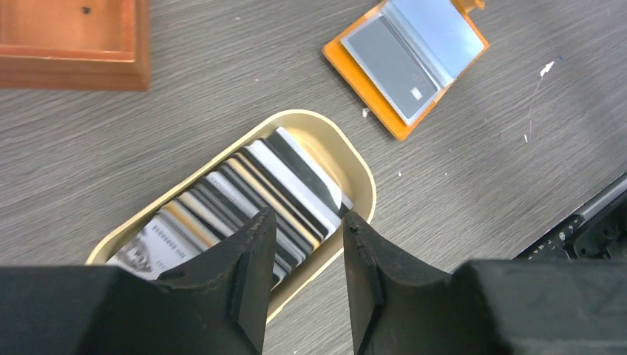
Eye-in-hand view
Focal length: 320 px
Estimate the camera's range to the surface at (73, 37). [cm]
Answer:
21.9 cm.
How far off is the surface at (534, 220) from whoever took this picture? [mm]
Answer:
324 mm.
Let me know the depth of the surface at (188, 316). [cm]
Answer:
5.0 cm.
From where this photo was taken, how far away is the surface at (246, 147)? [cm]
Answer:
21.5 cm.
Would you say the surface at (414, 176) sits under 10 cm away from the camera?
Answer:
No.
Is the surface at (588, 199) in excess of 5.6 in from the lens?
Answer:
Yes.
